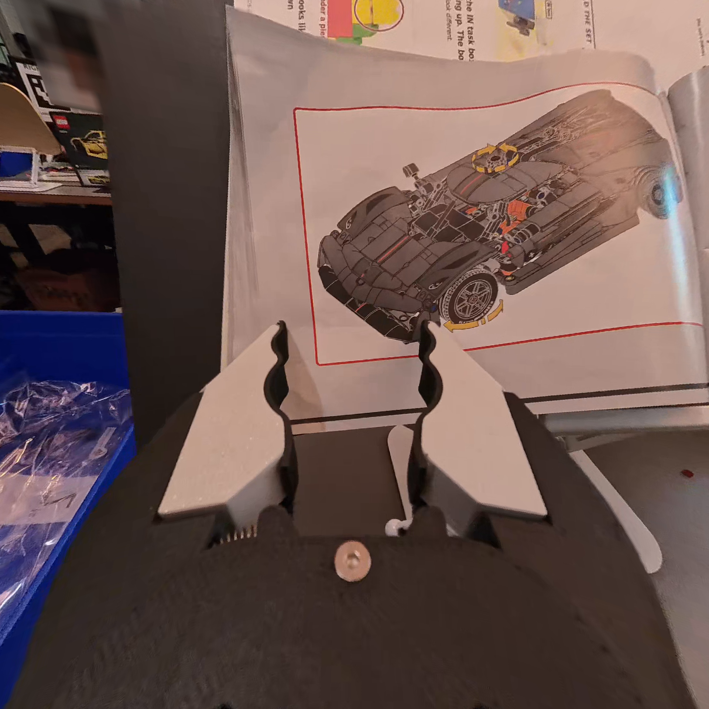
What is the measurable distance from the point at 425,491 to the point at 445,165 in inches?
6.38

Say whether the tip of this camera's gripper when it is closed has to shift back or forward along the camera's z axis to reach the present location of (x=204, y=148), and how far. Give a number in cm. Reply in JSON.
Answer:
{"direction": "forward", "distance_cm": 2.0}

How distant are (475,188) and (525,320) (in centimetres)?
7.4

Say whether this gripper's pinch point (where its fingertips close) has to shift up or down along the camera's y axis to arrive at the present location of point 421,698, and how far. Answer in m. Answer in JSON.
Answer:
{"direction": "down", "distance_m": 0.058}

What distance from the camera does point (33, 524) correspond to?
0.240m

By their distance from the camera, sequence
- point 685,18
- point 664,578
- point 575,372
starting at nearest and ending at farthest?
point 575,372 < point 685,18 < point 664,578

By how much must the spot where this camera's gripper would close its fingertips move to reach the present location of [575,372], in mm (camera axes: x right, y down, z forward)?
(101, 24, -16)

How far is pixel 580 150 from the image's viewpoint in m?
0.156

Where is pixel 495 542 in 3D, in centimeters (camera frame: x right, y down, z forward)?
(2.6, 3.5, 5.5)

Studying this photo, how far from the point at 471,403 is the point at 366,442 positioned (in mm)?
265

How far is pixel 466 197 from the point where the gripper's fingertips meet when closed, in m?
0.088

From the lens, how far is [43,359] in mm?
330

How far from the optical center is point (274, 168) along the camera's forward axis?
151 millimetres

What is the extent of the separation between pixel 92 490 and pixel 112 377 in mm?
219

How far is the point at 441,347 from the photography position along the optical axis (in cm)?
11.1

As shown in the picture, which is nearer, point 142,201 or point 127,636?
point 127,636

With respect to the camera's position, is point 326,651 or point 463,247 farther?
point 463,247

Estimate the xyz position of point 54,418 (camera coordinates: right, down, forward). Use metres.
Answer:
(-0.310, 0.066, 0.307)

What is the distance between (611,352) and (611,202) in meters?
0.078

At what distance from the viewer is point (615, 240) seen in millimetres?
147

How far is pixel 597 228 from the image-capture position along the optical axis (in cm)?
14.8

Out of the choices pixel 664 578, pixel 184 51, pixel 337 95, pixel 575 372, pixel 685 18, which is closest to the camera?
pixel 575 372

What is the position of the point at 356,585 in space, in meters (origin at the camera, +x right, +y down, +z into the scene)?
(0.000, 0.036, 0.047)

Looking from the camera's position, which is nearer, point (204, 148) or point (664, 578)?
point (204, 148)

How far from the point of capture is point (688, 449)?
36.2cm

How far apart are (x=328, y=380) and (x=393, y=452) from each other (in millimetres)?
212

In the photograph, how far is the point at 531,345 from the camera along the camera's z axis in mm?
138
